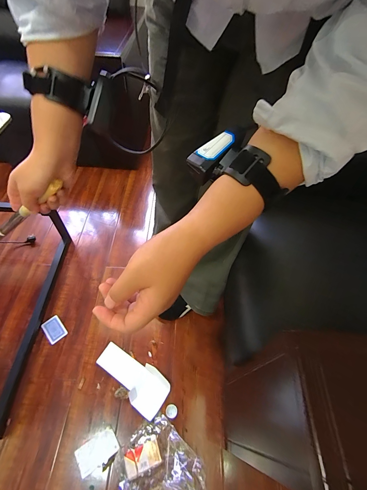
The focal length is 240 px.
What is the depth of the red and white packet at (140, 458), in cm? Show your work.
Edges: (124, 468), (159, 449)
Physical size ≈ 10.0 cm
Apparent size = √((159 - 124)² + (468 - 449)²) = 40 px
Depth = focal length · physical size / apparent size = 240 · 10.0 / 40 = 60.0 cm
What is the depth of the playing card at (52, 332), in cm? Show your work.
Edges: (47, 320), (60, 340)
Physical size ≈ 8.0 cm
Apparent size = √((60 - 47)² + (340 - 320)²) = 24 px
Depth = focal length · physical size / apparent size = 240 · 8.0 / 24 = 80.0 cm
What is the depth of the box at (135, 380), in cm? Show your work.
Edges: (105, 347), (162, 405)
Physical size ≈ 24.6 cm
Apparent size = √((162 - 105)² + (405 - 347)²) = 81 px
Depth = focal length · physical size / apparent size = 240 · 24.6 / 81 = 72.9 cm
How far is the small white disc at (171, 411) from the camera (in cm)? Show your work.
Edges: (171, 403), (171, 419)
Physical size ≈ 4.6 cm
Apparent size = 419 - 403 = 16 px
Depth = focal length · physical size / apparent size = 240 · 4.6 / 16 = 69.0 cm
